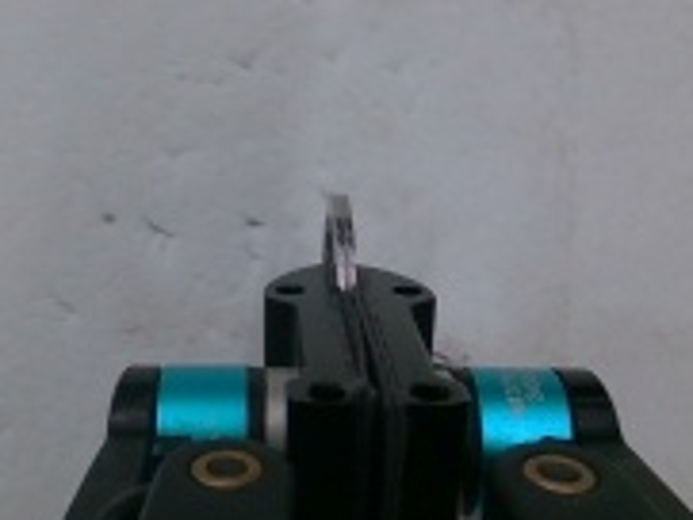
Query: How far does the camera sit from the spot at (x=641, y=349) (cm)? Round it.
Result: 14
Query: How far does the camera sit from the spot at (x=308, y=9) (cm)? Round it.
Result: 15
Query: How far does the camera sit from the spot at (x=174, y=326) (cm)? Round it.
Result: 14
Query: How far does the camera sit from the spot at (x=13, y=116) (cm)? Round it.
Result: 14
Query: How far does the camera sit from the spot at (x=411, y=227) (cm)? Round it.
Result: 14
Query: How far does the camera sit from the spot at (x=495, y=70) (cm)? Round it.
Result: 15
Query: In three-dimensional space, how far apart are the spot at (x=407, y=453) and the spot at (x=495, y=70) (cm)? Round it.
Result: 9
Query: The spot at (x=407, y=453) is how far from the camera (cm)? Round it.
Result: 8
